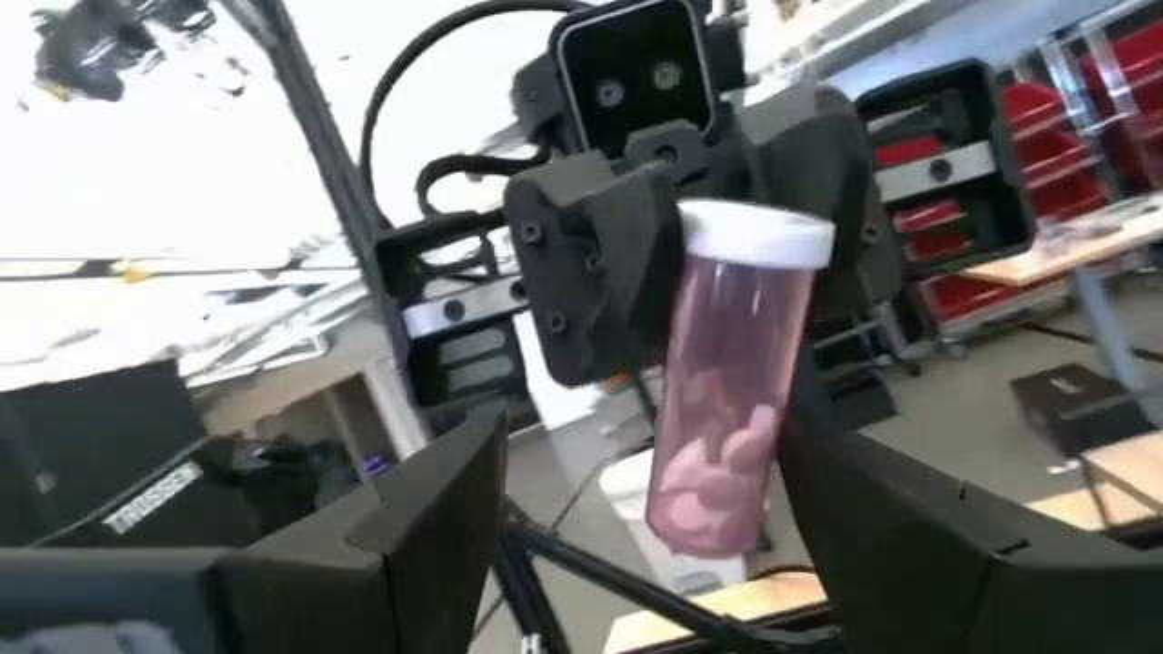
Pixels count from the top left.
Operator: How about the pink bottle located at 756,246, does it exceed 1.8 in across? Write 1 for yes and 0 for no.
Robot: 0
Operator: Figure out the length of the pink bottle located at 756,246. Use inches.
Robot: Roughly 2.4 in.
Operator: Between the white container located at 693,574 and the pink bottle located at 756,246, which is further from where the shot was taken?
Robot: I'd go with the white container.
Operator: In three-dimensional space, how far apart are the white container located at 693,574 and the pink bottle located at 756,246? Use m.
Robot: It comes to 2.563 m.
